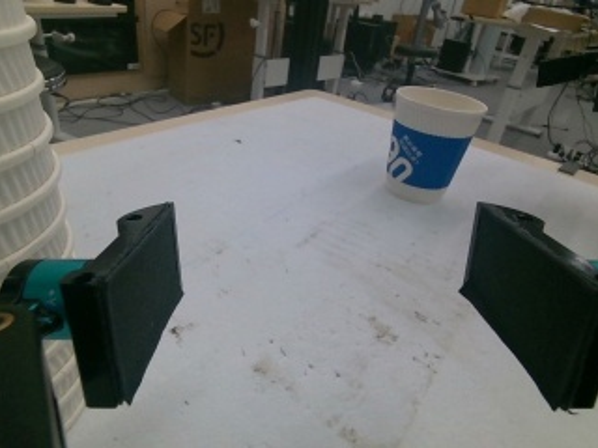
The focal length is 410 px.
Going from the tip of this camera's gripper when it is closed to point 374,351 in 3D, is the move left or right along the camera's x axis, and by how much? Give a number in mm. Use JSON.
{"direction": "right", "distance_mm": 34}

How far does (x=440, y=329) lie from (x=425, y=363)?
31 millimetres

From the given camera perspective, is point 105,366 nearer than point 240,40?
Yes

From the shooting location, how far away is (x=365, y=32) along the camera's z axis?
3912 millimetres

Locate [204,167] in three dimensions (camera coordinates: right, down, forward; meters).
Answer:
(-0.091, -0.055, 0.387)

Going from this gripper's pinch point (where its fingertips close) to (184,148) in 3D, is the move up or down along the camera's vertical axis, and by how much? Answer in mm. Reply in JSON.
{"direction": "up", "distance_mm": 85}

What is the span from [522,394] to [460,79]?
184.74 inches

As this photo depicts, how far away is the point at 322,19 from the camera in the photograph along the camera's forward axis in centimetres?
133.6

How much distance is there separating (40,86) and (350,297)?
197mm

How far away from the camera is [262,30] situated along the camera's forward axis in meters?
2.075

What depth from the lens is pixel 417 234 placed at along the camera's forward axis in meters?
0.335

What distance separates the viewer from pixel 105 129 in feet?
6.565

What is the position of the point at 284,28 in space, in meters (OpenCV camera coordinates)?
(-0.084, -1.140, 2.347)

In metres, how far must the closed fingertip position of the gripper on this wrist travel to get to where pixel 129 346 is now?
0.056

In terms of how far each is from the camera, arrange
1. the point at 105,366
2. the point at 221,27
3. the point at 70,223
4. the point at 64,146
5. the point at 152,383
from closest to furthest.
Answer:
the point at 105,366
the point at 152,383
the point at 70,223
the point at 64,146
the point at 221,27

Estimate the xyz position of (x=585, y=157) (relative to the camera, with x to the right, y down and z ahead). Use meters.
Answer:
(1.862, -0.432, 2.668)

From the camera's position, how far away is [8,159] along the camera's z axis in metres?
0.105

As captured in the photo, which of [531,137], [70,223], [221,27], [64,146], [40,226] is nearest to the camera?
[40,226]

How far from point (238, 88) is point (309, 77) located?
1322 mm

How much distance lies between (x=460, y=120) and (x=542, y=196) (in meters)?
0.181

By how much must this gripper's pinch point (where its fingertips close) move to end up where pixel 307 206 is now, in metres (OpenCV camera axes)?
(0.000, -0.022, 0.236)

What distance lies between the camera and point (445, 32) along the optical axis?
4.202 m

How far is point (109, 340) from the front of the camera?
0.229 ft

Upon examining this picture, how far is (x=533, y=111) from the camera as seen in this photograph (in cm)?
314.3

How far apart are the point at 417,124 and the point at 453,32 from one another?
455.8cm

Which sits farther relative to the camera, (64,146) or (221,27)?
(221,27)

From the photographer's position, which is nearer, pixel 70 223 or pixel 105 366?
pixel 105 366
